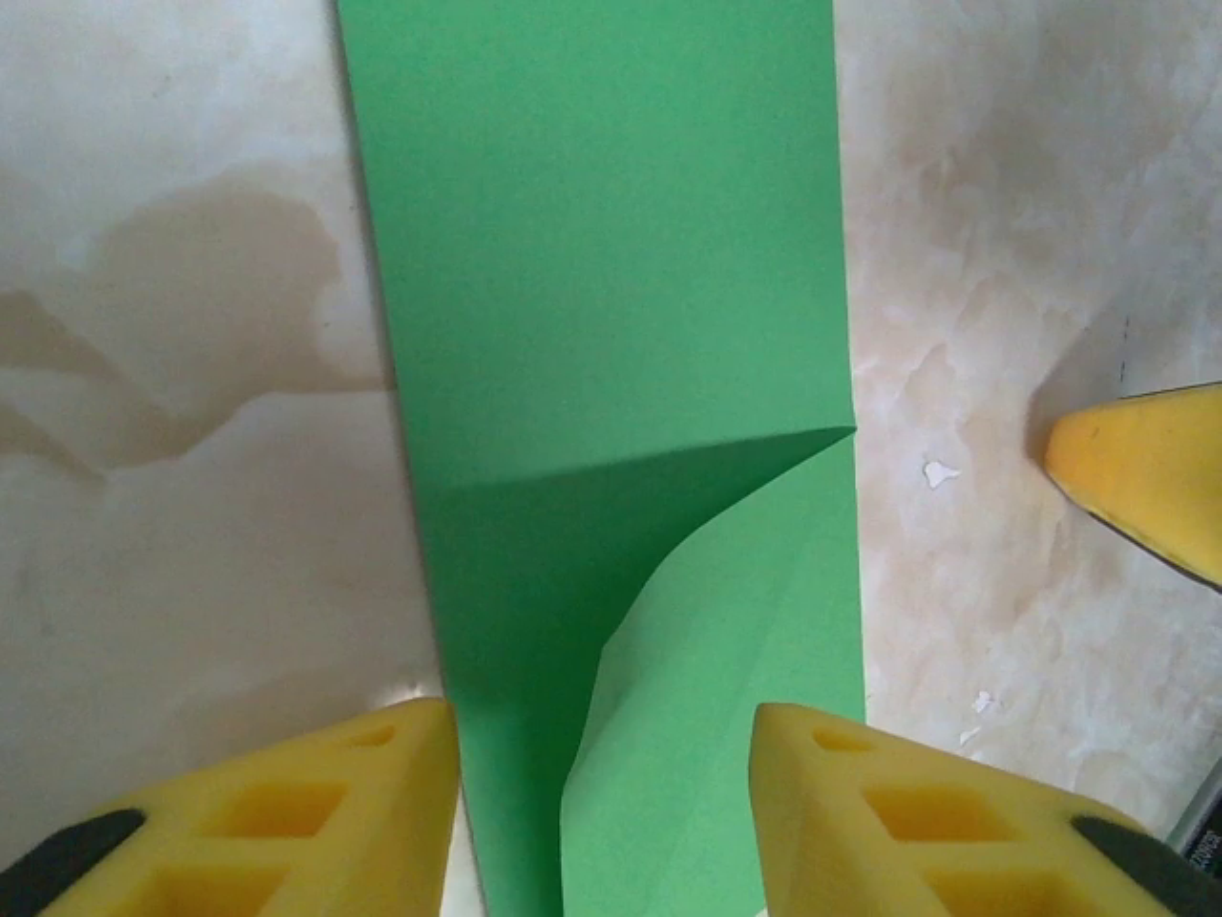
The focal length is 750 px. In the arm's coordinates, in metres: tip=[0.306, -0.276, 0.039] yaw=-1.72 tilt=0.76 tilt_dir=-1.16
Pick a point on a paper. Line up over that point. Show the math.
Paper: at (604, 180)
Spot straight below the gripper: (504, 684)
Offset right in the picture ≈ 0.017 m
Offset up in the picture ≈ 0.075 m
Picture right, in the arm's axes = (cos(yaw), sin(yaw)) = (cos(-1.72), sin(-1.72)) = (-0.149, -0.989)
Picture up, in the arm's axes = (-sin(yaw), cos(yaw)) = (0.989, -0.149)
Move = offset right × picture right + offset up × picture up = 0.017 × (-0.149, -0.989) + 0.075 × (0.989, -0.149) = (0.072, -0.028) m
New position = tip + move = (0.306, -0.276) + (0.072, -0.028) = (0.378, -0.304) m
Length of the move = √(0.072² + (-0.028)²) = 0.077 m
Lined up already (within 0.02 m)? 0.077 ≥ 0.02, so no
